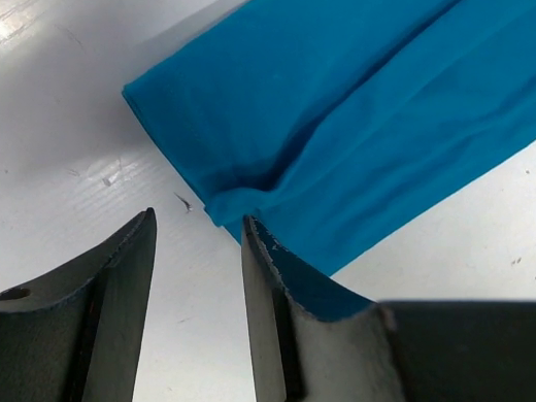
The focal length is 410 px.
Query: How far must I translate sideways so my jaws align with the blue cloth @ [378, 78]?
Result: Right 8 cm.
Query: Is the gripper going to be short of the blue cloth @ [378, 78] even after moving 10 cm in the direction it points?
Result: Nope.
